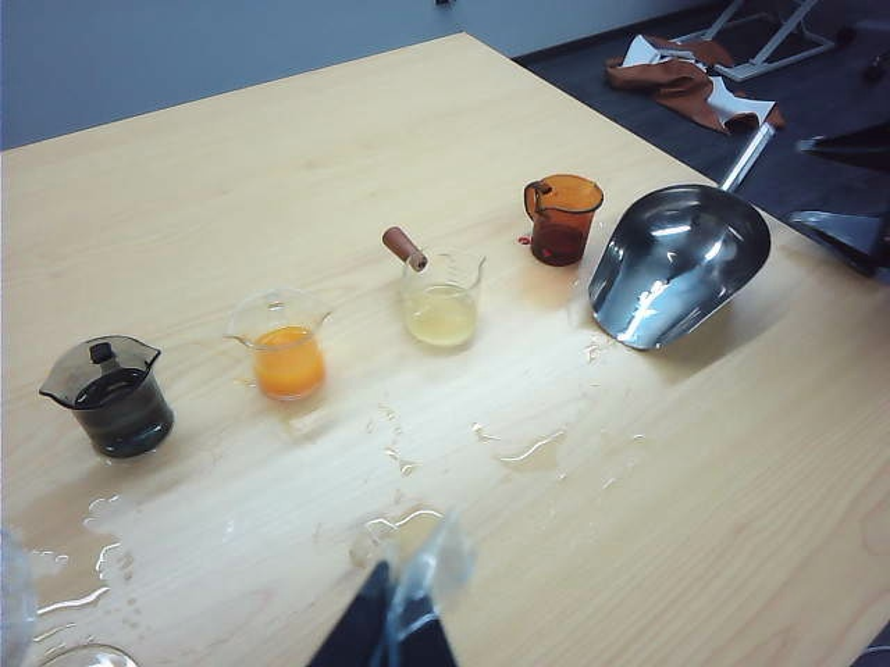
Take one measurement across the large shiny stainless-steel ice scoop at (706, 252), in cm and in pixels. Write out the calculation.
Physical size ≈ 11.3 cm
Endpoints: (659, 189), (735, 290)
Apparent size = √((735 - 659)² + (290 - 189)²) = 126 px
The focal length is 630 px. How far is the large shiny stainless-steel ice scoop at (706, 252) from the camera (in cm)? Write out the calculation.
Distance = focal length · physical size / apparent size = 630 · 11.3 / 126 = 56.5 cm
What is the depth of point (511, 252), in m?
0.580
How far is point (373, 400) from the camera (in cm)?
45.7
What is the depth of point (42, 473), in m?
0.406
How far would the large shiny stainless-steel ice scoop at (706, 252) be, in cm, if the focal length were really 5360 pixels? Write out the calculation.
Distance = focal length · physical size / apparent size = 5360 · 11.3 / 126 = 480.7 cm
